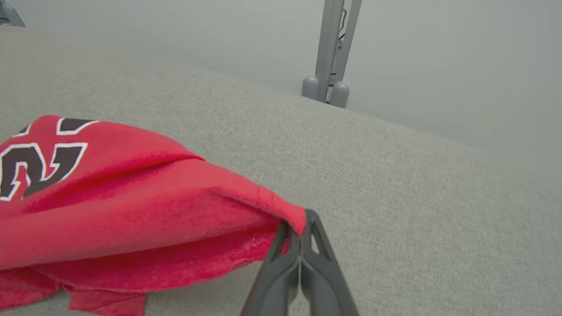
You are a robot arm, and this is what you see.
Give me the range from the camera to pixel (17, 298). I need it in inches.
7.5 in
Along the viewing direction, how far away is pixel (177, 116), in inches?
13.2 in
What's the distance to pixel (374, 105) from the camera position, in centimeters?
63.1 cm
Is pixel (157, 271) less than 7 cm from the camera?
nope
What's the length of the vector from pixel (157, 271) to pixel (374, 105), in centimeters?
58.5 cm
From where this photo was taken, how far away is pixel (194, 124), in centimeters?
32.6 cm
